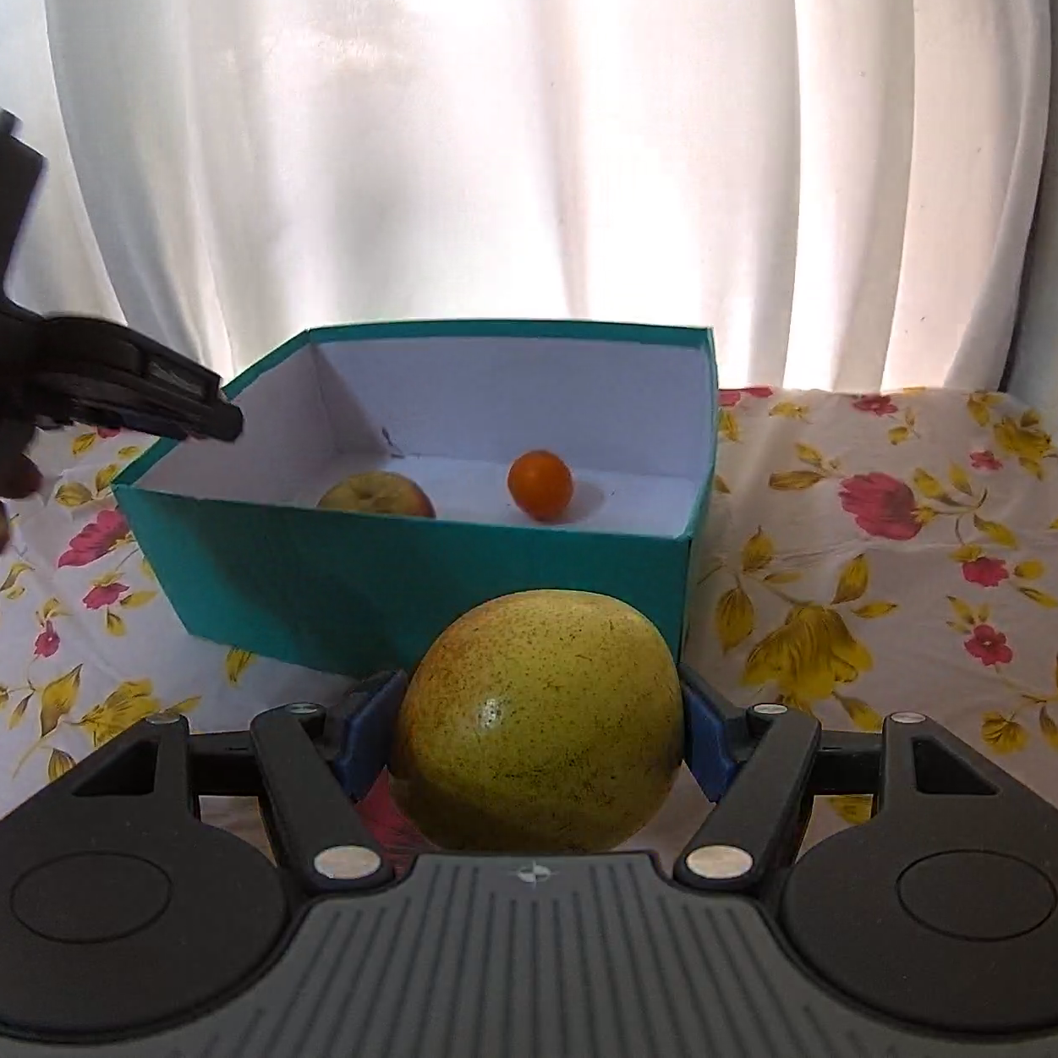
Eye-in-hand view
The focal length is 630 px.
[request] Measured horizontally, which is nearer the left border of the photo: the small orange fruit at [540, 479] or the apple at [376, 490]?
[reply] the apple
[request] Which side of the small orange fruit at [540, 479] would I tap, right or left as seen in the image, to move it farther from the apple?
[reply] left
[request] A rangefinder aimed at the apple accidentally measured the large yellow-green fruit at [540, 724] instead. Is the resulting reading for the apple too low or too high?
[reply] too low
